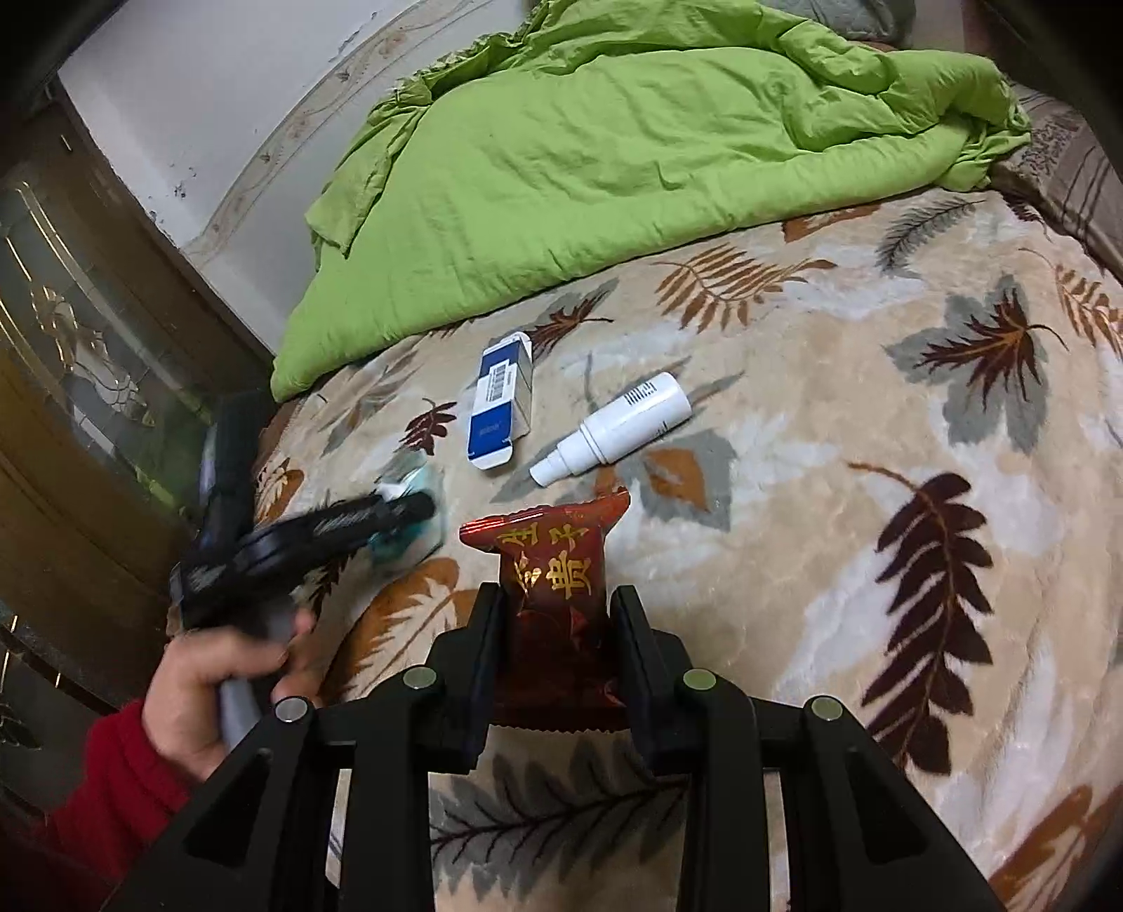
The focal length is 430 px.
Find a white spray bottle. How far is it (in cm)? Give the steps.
Location: (617, 428)
Edges: (534, 480), (683, 390)
Size in pixels = sqrt((683 - 534)**2 + (480 - 390)**2) = 174 px
True size ~ 10.0 cm
Distance from the camera = focal length * true size / size in pixels = 430 * 10.0 / 174 = 24.7 cm
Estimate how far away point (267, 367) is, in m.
1.012
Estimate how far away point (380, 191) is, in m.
0.499
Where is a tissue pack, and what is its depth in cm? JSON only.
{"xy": [396, 551], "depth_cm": 29.3}
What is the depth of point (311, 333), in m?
0.594
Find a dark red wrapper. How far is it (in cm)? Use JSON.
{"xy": [554, 548], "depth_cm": 11.1}
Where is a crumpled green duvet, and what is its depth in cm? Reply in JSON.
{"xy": [632, 141], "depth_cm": 38.4}
